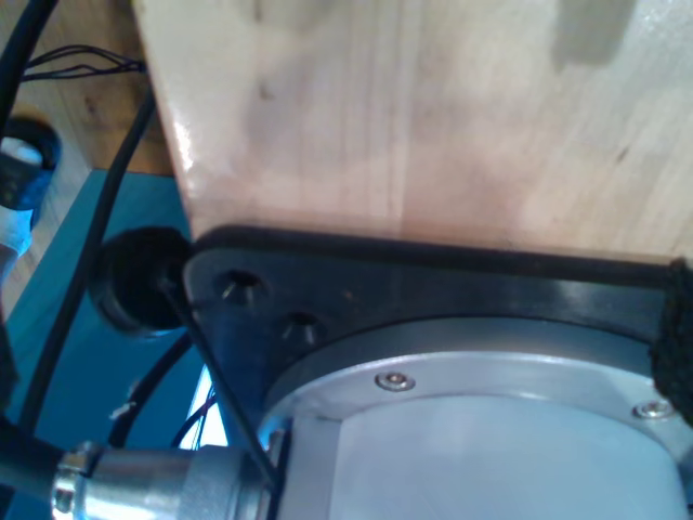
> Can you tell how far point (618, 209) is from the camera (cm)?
The depth is 12 cm.
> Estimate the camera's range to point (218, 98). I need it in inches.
Depth: 4 in.
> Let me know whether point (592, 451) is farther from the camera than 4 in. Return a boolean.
true
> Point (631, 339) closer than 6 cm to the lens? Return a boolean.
false
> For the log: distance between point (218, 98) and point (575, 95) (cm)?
I'd say 6 cm.
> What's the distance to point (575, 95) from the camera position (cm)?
10 cm, roughly.
